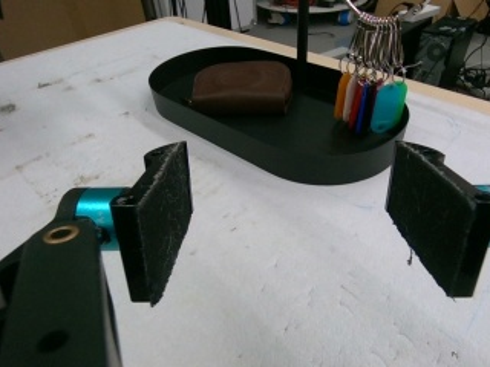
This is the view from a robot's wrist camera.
How far from the camera would you say the brown pouch at pixel (245, 87) is? Reply in plain English.

34.7 cm.

What is the maximum extent of the brown pouch at pixel (245, 87)? Reply in plain English.

10.5 cm end to end.

Estimate the distance from the camera to the black tray at pixel (297, 136). Reply in plain English.

32.2 cm, roughly.

